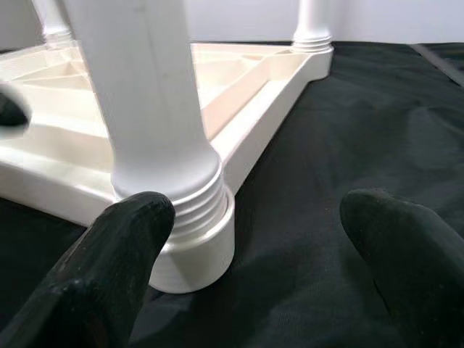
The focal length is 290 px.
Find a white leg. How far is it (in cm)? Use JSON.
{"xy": [135, 46], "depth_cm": 8.2}
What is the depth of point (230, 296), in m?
0.132
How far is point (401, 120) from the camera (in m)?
0.271
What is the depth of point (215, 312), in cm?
12.5
